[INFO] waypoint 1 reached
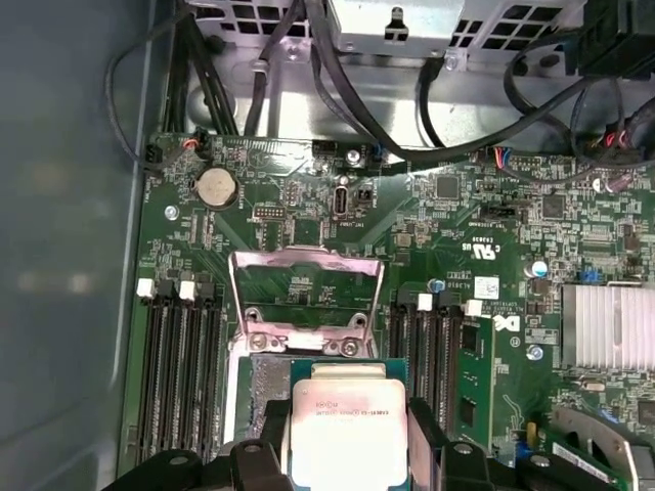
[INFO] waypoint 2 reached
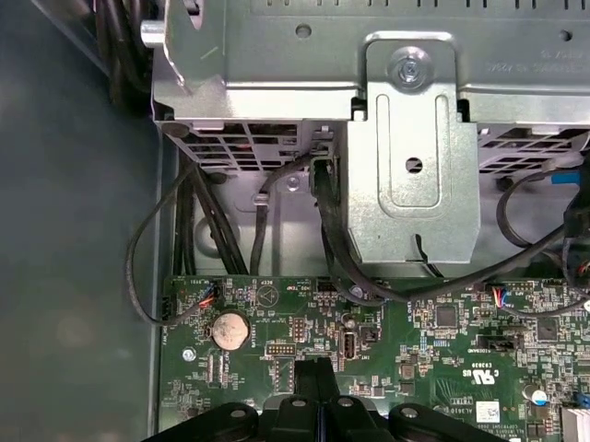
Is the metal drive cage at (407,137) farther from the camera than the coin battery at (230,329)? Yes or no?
No.
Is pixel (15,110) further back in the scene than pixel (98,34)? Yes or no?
No.
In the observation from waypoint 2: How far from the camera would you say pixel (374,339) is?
~8.1 in.
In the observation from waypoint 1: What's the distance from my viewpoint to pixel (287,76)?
~9.4 in.
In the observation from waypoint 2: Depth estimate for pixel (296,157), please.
~7.4 in.
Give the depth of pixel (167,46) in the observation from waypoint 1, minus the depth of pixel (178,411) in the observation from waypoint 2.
1.2 in.
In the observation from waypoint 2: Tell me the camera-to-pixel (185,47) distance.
~3.5 in.
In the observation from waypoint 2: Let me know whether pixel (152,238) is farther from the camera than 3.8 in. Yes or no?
Yes.
